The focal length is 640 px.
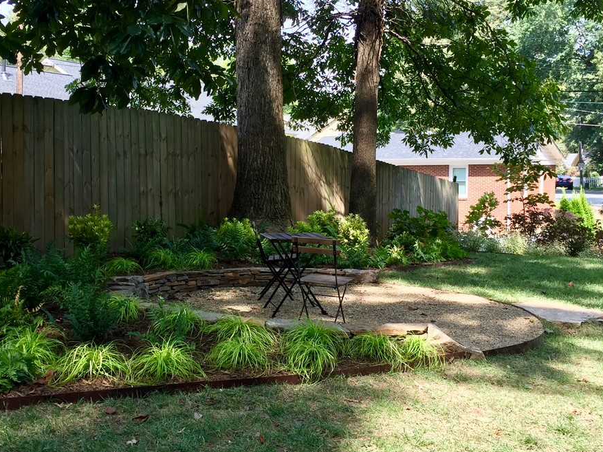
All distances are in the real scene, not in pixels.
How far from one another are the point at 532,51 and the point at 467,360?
5192 cm

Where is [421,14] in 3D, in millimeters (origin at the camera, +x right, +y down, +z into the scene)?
(2722, -4805, 14674)

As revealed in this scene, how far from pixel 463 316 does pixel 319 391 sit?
9.44 feet

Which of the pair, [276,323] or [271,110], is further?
[271,110]

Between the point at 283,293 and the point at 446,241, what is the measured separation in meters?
5.17

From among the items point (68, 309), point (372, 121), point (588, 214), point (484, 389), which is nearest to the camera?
point (484, 389)

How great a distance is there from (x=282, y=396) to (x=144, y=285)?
3163mm

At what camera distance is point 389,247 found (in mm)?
11274

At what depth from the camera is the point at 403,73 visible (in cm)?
1471

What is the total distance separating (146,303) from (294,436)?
8.72 ft

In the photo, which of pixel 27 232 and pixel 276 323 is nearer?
pixel 276 323

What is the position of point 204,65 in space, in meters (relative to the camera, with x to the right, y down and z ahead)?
(-0.85, -1.42, 5.66)

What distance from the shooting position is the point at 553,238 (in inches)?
552

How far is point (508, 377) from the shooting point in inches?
187

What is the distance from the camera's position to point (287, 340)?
4.95 m

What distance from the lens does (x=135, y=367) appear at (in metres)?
4.27

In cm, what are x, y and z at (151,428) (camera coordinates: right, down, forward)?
(-82, 111, 352)

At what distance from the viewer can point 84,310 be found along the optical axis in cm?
448

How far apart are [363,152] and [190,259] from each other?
4679mm

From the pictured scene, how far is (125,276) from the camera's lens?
22.6 ft

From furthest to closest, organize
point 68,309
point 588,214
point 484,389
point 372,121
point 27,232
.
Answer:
point 588,214, point 372,121, point 27,232, point 68,309, point 484,389

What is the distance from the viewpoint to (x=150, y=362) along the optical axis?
427 cm

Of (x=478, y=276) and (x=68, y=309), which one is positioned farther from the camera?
(x=478, y=276)
